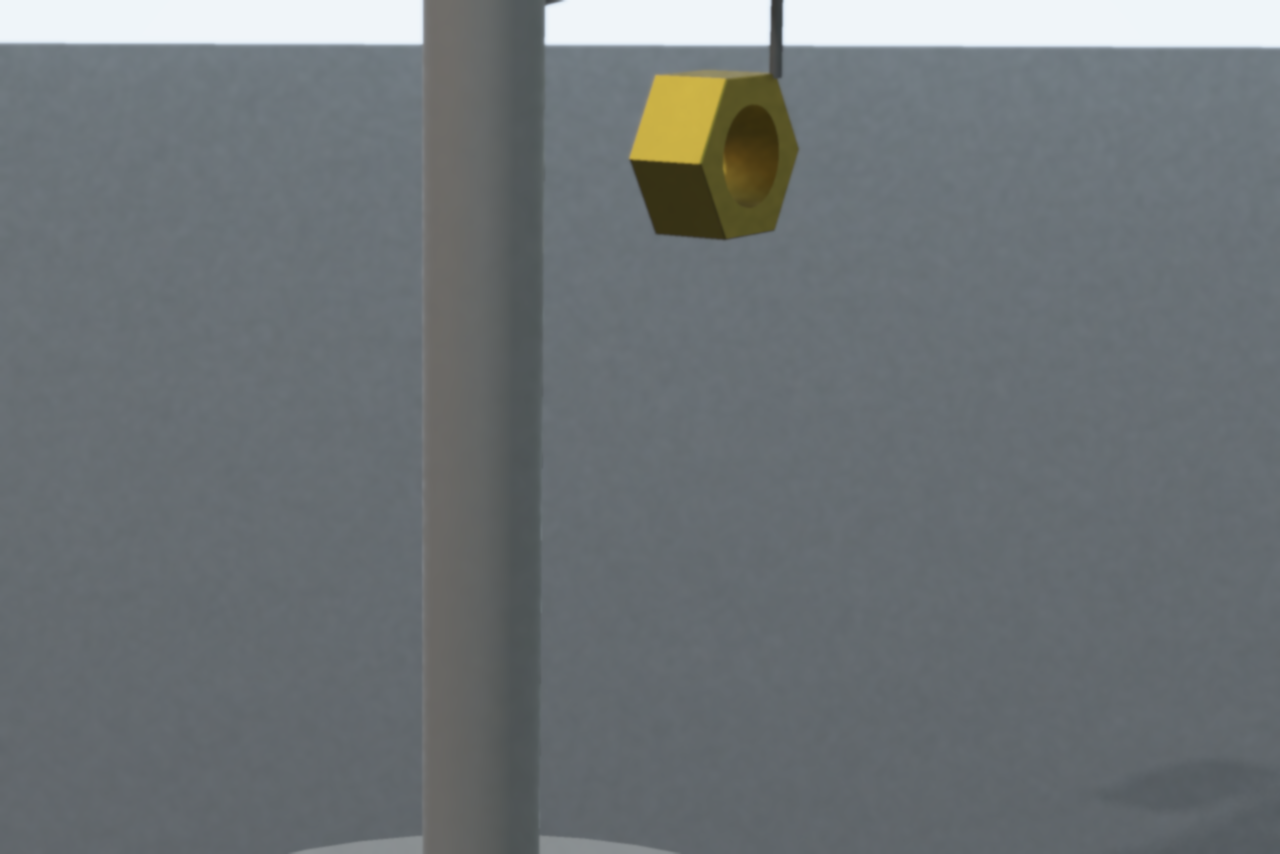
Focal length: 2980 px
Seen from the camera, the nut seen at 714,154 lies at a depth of 1.9 ft.
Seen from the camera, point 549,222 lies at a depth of 6.5 ft.
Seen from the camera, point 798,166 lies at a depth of 8.1 ft.
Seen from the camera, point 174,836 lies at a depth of 2.2 ft.
